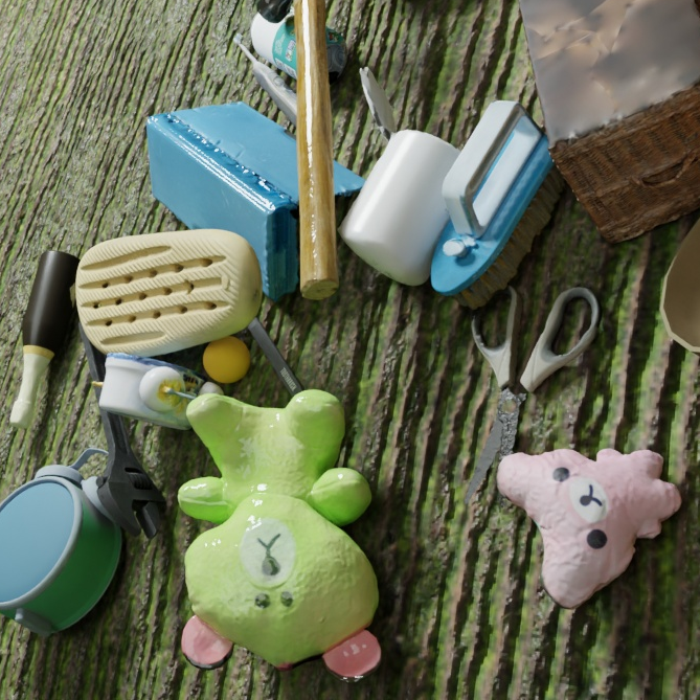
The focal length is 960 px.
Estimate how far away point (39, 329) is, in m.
0.957
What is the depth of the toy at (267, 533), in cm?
68.0
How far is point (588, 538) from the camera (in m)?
0.543
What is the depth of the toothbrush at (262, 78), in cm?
92.8
